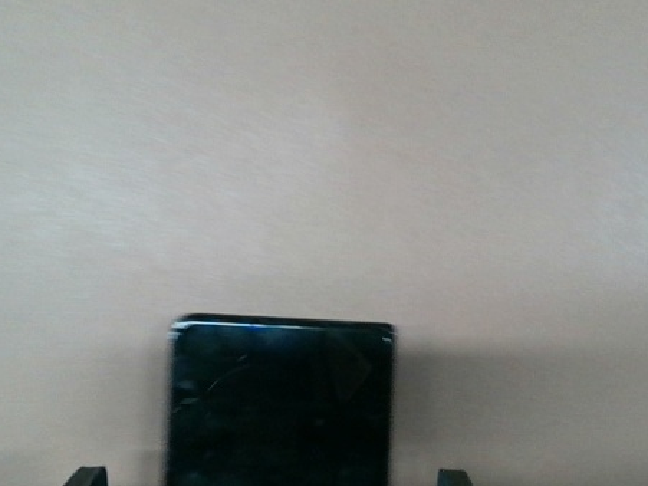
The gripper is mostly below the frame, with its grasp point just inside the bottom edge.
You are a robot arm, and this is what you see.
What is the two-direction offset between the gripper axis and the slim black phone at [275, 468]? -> Right by 0.0cm; up by 0.5cm.
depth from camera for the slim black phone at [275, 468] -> Approximately 16.2cm.
